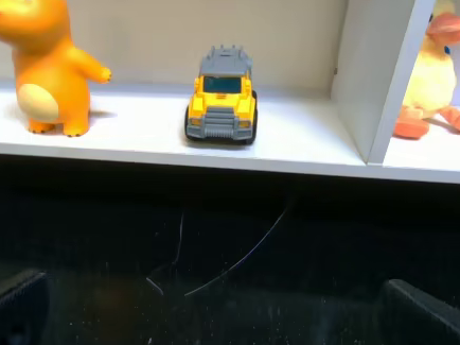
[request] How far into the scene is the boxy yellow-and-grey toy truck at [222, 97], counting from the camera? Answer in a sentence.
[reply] The boxy yellow-and-grey toy truck at [222, 97] is at a depth of 28.8 centimetres.
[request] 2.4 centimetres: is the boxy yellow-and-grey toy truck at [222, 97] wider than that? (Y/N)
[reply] Y
